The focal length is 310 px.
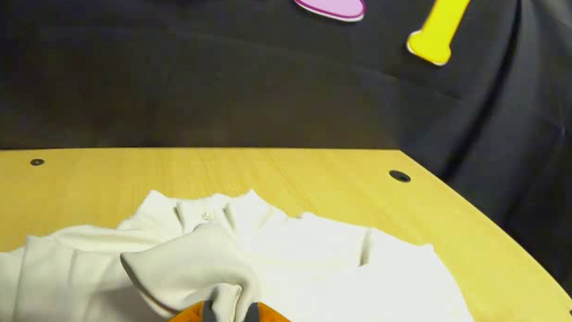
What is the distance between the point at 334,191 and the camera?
20.41 inches

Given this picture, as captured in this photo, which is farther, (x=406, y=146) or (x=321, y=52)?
(x=406, y=146)

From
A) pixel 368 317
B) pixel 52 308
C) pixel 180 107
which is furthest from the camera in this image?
pixel 180 107

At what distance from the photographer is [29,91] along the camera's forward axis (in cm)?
32.8

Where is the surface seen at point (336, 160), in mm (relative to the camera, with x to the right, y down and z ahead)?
(109, -2, 637)

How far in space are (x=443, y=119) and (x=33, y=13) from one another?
0.94m

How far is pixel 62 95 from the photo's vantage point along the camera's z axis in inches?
14.33

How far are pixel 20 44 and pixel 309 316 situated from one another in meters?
0.54

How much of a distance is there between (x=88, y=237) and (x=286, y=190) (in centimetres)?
31.3

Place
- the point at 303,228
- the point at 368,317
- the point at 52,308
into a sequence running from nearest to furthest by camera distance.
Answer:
1. the point at 52,308
2. the point at 368,317
3. the point at 303,228

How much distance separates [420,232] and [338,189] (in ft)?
0.56

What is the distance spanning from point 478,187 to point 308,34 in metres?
0.71

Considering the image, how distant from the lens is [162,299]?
13.3 centimetres

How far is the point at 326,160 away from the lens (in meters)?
0.63

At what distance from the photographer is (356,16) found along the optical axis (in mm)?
472

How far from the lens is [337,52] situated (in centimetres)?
51.0

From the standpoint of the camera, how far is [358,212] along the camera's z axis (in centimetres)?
47.5

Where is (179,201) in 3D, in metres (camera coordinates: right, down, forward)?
(-0.143, 0.063, 0.383)

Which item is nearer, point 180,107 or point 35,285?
point 35,285

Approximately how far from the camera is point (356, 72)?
55.5cm

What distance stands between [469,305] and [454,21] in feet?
2.22

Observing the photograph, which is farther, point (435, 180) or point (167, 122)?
point (435, 180)

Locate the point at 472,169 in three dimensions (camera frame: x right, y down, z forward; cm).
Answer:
(58.5, 2.3, 80.4)
